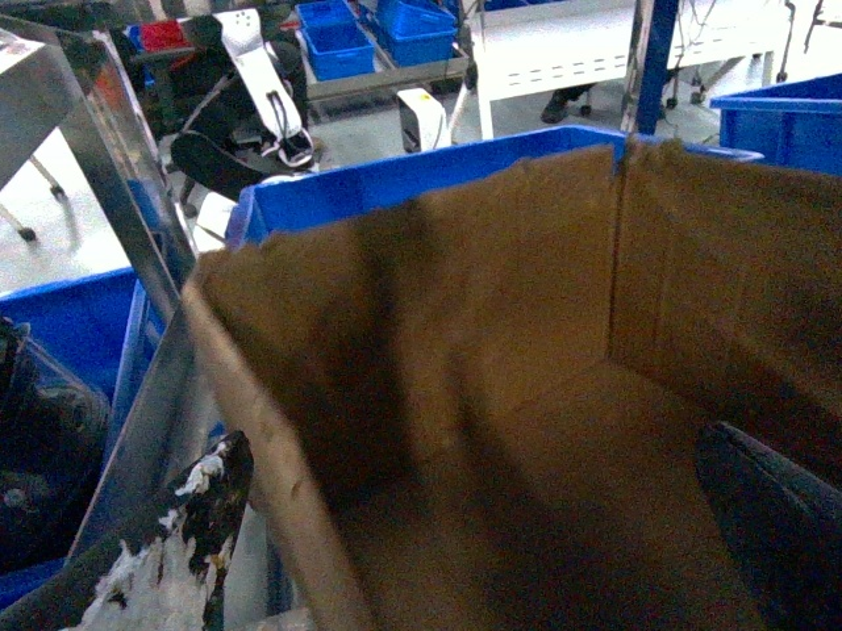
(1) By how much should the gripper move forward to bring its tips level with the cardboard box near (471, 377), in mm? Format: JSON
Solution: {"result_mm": 249}
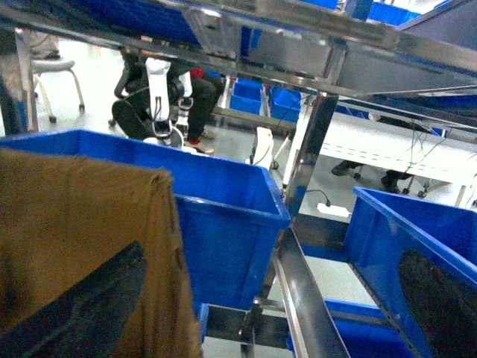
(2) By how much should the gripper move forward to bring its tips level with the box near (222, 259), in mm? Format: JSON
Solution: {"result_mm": 257}
